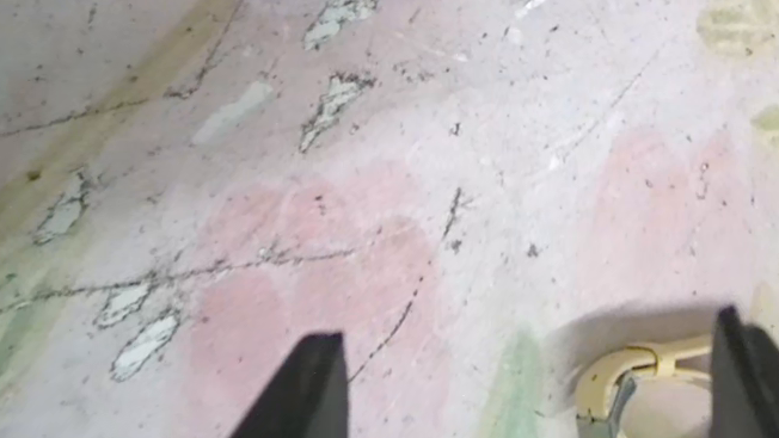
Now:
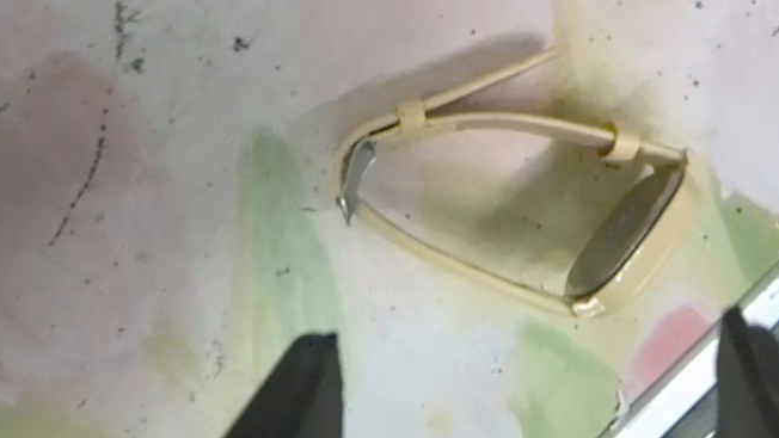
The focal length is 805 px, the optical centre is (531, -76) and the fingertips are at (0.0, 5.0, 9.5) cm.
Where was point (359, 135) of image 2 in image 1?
[623, 366]
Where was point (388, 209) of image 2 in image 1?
[620, 435]
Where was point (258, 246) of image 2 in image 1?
[494, 436]
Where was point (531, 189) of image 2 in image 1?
out of view
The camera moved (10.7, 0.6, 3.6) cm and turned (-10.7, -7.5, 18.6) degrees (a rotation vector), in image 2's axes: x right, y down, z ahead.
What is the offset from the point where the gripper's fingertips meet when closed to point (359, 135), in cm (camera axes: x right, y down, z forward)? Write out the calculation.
Match in image 1: (623, 366)
Lens distortion: small
Without the rotation = (623, 366) rotated by (10.7, 7.5, -18.6) degrees = (828, 135)
Parallax in x = 828 - 359 = 469 px
Pixels from centre = 828 - 531 = 297 px
Depth = (focal length · move right - pixels from centre · move ahead) / parallax = (805 · 10.7 - 297 · 3.6) / 469 = (8613.5 - 1069.2) / 469 = 7544.3 / 469 = 16.1 cm
Right of the camera ≈ -3.4 cm
Down from the camera ≈ 4.0 cm
From the fingertips = (right, down, depth) - fingertips = (-3.4, 4.0, 16.1) - (0.0, 5.0, 9.5) = (-3.4, -1.0, 6.6) cm
Between the fingers? no
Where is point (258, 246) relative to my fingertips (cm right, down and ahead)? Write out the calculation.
Match in image 1: (494, 436)
Lens distortion: small
Without the rotation = (494, 436) rotated by (10.7, 7.5, -18.6) degrees = (726, 223)
Parallax in x = 726 - 258 = 468 px
Pixels from centre = 726 - 531 = 195 px
Depth = (focal length · move right - pixels from centre · move ahead) / parallax = (805 · 10.7 - 195 · 3.6) / 468 = (8613.5 - 702) / 468 = 7911.5 / 468 = 16.9 cm
Right of the camera ≈ -5.7 cm
Down from the camera ≈ 6.3 cm
From the fingertips = (right, down, depth) - fingertips = (-5.7, 6.3, 16.9) - (0.0, 5.0, 9.5) = (-5.7, 1.3, 7.4) cm
Between the fingers? no
